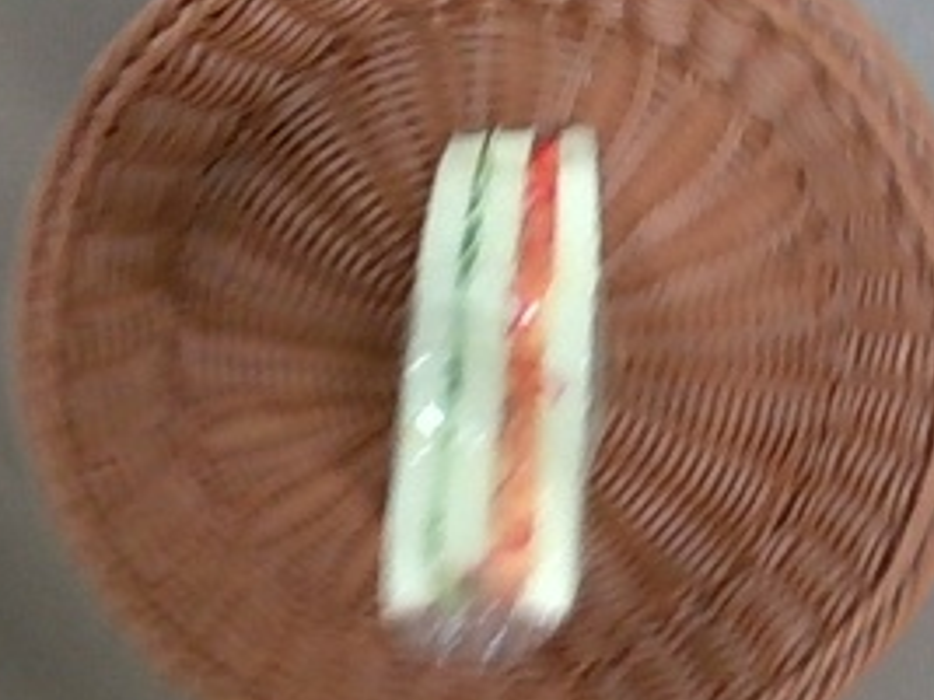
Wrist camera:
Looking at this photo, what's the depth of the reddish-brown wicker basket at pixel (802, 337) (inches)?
Approx. 17.1 in.

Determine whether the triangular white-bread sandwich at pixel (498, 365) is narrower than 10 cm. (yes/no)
Yes.

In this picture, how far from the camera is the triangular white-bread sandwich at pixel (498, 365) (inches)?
Approx. 14.3 in.

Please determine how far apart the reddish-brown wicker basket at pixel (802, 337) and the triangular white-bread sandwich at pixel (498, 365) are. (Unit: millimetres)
Approx. 122 mm.

